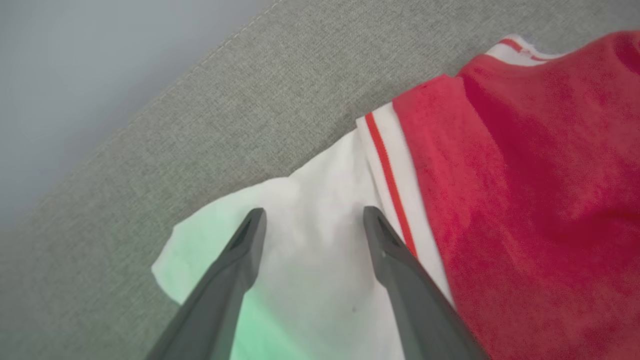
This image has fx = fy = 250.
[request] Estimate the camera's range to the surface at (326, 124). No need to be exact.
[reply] roughly 15 centimetres
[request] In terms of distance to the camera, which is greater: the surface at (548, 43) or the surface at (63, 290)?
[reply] the surface at (548, 43)
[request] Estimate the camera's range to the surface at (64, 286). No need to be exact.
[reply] roughly 13 centimetres
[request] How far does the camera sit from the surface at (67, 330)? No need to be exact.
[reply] roughly 13 centimetres
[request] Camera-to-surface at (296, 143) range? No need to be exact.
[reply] roughly 15 centimetres
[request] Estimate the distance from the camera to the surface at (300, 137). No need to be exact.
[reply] roughly 14 centimetres
